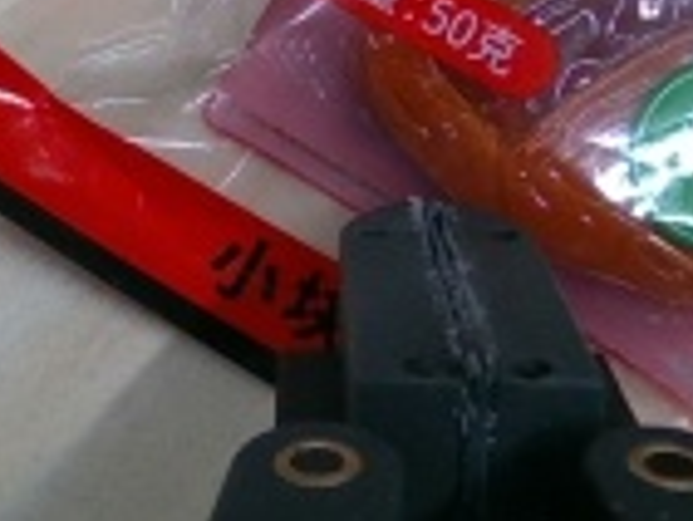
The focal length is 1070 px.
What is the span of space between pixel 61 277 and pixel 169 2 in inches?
1.38

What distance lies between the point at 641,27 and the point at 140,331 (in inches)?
2.33

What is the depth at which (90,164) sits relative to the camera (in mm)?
112

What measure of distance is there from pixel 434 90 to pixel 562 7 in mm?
13

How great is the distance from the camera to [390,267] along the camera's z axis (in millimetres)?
89

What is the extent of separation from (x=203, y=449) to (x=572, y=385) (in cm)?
5.0

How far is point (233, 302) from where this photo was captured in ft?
0.36

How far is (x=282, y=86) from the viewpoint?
0.364ft

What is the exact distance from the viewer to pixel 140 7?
0.12m

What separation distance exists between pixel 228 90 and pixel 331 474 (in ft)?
0.21

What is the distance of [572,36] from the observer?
95 mm

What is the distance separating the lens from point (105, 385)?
11.2 cm

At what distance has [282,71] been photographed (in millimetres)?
111

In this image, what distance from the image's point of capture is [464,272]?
8.8 centimetres

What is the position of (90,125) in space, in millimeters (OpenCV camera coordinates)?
(-27, -14, 113)

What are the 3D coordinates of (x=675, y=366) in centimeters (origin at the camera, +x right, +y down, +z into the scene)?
(3.0, 1.0, 9.9)

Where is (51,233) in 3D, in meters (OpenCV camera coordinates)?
(-0.031, -0.003, 0.113)
